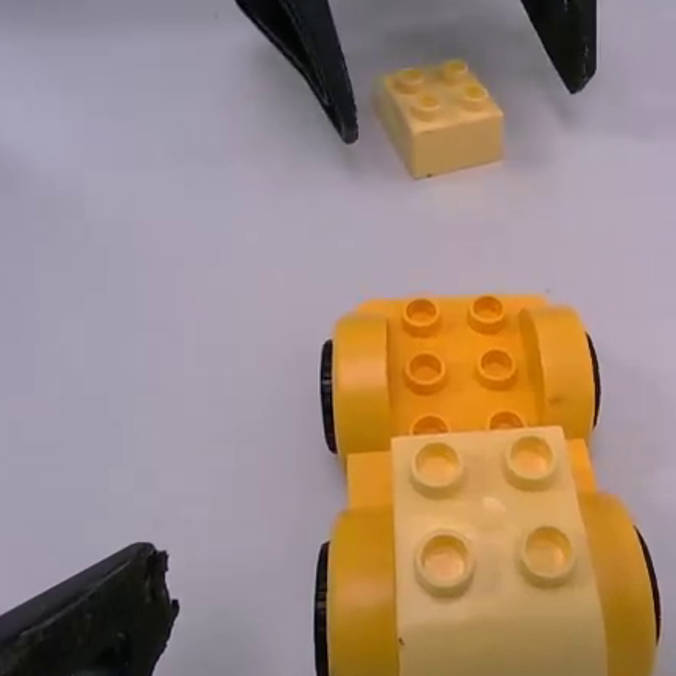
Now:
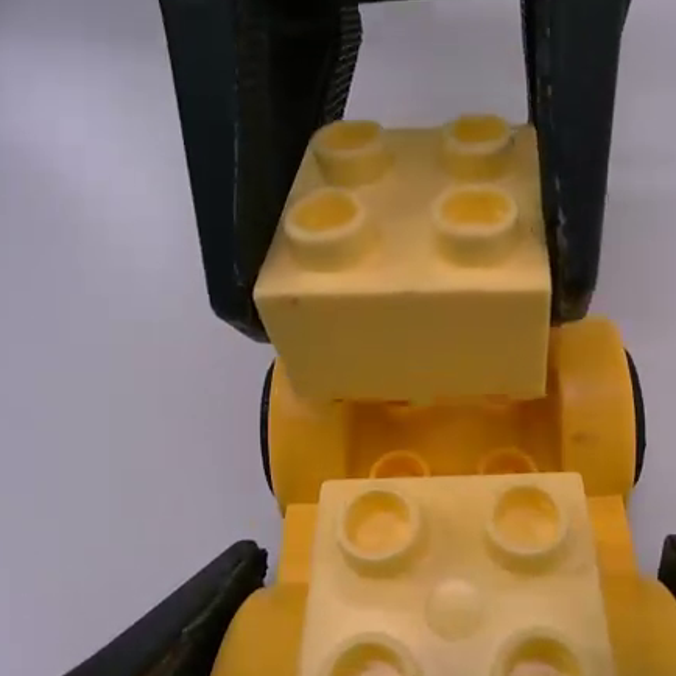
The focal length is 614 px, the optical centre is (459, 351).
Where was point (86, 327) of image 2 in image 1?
[169, 311]
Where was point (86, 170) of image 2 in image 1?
[119, 168]
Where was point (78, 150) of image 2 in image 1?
[105, 148]
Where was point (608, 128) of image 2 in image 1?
moved
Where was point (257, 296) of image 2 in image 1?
moved
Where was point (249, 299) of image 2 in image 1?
moved
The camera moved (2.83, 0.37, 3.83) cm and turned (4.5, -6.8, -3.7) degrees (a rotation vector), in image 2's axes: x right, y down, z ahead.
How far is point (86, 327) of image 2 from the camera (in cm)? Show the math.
Same point in image 1: (169, 311)
Lens distortion: small
Corrected for the turn = (169, 311) rotated by (-4.5, 6.8, 3.7) degrees = (256, 345)
Parallax in x = 256 − 86 = 170 px
Pixels from centre = 256 − 459 = -203 px
Depth = (focal length × move right − pixels from centre × move ahead) / parallax = (614 × 2.83 − (-203) × 3.83) / 170 = (1737.62 − (-777.49)) / 170 = 2515.11 / 170 = 14.8 cm
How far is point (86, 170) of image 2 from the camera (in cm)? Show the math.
Same point in image 1: (119, 168)
Lens distortion: small
Corrected for the turn = (119, 168) rotated by (-4.5, 6.8, 3.7) degrees = (224, 210)
Parallax in x = 224 − 86 = 138 px
Pixels from centre = 224 − 459 = -235 px
Depth = (focal length × move right − pixels from centre × move ahead) / parallax = (614 × 2.83 − (-235) × 3.83) / 138 = (1737.62 − (-900.05)) / 138 = 2637.67 / 138 = 19.1 cm
